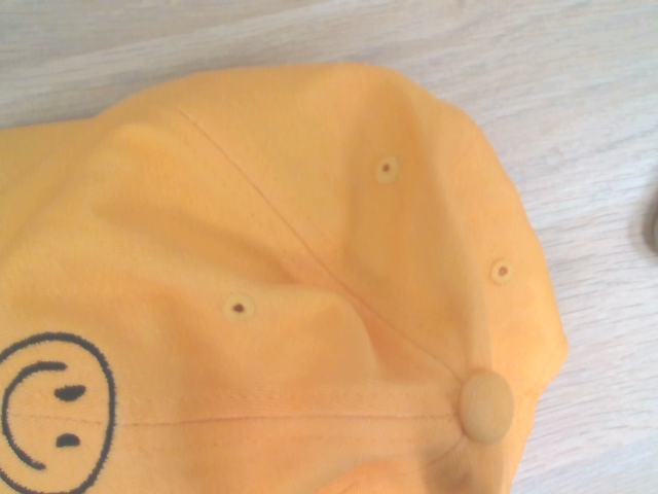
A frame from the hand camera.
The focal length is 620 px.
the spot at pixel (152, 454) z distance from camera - 15.2 centimetres
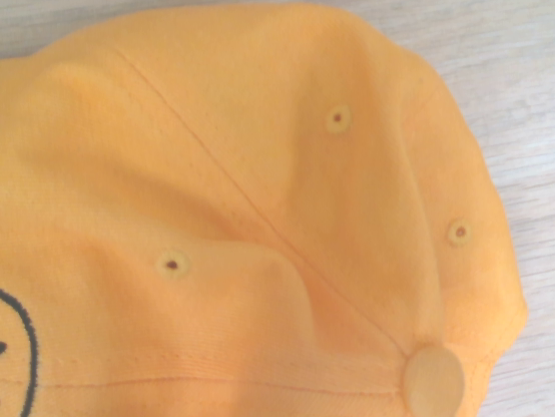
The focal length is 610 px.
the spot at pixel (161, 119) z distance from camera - 14.7 centimetres
